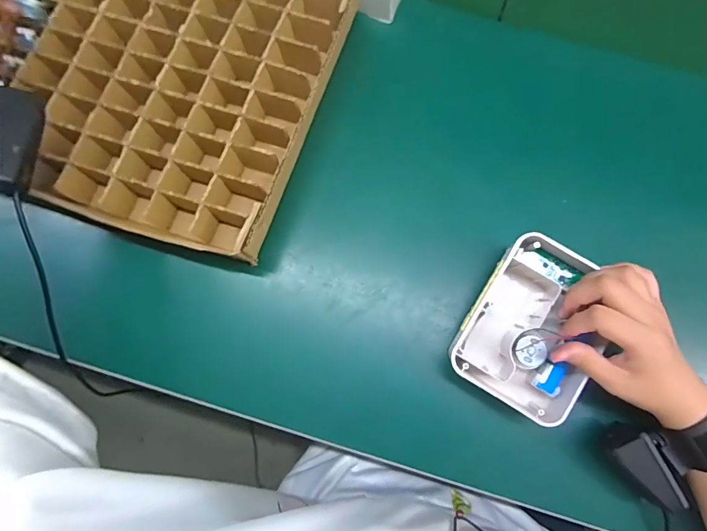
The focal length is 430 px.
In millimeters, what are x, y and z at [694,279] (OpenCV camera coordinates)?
(503, 21, 583)

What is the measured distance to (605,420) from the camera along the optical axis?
34.5 centimetres

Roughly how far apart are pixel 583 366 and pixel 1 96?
44.9 cm

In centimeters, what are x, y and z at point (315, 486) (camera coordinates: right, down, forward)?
(-3.8, 23.9, 47.1)

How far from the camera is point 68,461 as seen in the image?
260 mm

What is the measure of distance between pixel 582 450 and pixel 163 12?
0.549 meters

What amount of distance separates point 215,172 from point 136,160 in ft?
0.241

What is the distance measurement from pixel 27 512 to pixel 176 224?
26.0 cm

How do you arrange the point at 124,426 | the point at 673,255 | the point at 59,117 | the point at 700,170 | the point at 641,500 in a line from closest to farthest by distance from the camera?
1. the point at 641,500
2. the point at 59,117
3. the point at 700,170
4. the point at 673,255
5. the point at 124,426

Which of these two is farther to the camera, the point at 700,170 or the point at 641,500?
the point at 700,170

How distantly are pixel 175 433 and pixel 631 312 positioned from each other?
75.8 cm

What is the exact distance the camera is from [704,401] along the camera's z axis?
0.288 m

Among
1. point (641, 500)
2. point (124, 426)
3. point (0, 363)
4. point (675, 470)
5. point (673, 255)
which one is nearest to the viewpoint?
point (0, 363)

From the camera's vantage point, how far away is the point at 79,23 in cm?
43.0

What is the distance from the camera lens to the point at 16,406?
24.5 cm

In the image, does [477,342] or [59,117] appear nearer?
[477,342]

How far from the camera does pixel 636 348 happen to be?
0.276 m

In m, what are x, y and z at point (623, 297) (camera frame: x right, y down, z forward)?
(0.193, 0.023, 0.287)

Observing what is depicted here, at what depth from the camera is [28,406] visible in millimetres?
258

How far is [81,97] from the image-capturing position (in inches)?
15.72

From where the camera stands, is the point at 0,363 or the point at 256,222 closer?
the point at 0,363

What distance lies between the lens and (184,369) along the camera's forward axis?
470mm

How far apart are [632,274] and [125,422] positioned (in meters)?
0.735
